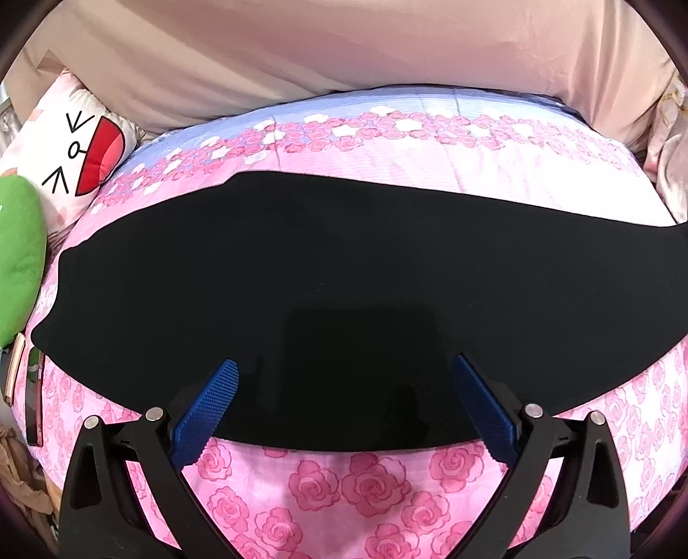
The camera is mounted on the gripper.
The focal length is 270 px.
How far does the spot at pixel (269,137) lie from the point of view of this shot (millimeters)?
Looking through the camera, the spot at pixel (269,137) is about 341 mm away.
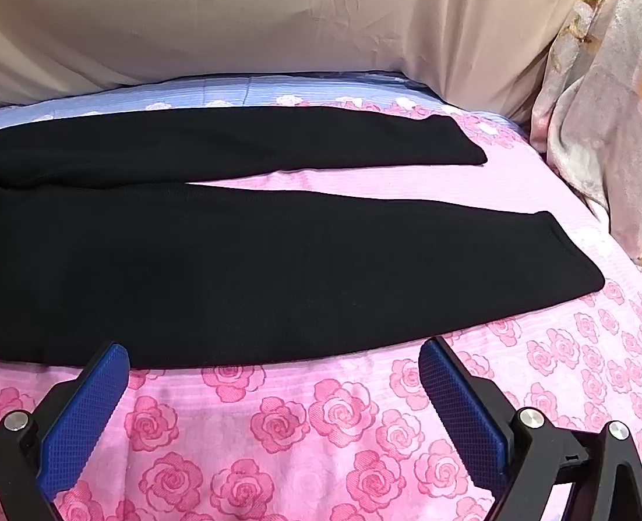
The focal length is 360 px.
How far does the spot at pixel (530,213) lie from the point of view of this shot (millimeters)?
Looking through the camera, the spot at pixel (530,213) is about 364 mm away.
